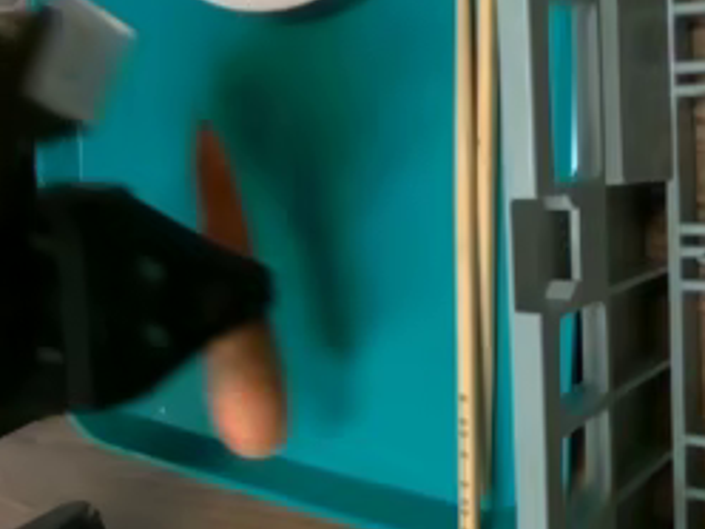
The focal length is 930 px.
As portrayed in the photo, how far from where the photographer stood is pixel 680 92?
27.8cm

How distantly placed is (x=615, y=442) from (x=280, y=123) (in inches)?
8.39

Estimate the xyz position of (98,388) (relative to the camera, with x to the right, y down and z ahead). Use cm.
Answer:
(-6.8, 3.4, 27.9)

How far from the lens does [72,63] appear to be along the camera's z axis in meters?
0.302

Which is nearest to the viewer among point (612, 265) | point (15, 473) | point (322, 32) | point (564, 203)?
point (564, 203)

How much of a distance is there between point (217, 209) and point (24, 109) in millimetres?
100

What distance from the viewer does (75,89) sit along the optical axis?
30.4 cm

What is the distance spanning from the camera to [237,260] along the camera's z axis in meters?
0.338

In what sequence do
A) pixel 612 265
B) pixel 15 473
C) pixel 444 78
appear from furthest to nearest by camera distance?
pixel 15 473, pixel 444 78, pixel 612 265

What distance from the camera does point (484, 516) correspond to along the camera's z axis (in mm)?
361

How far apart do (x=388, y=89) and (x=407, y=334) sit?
99 millimetres

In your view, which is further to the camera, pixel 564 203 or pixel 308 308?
pixel 308 308

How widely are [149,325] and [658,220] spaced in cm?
16.3

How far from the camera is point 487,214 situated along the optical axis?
339 mm

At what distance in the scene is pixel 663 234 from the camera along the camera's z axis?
29.1 cm

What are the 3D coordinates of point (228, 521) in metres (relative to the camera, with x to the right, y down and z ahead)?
(-0.057, 0.124, 0.476)

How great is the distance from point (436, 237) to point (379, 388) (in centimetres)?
7.3

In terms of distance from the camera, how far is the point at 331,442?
1.373 ft

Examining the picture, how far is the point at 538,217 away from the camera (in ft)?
0.756

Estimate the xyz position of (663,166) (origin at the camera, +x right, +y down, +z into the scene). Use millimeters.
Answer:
(96, -30, 273)

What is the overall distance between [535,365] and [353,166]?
6.90 inches

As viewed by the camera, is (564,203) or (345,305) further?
(345,305)

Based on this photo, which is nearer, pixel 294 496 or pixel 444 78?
pixel 444 78
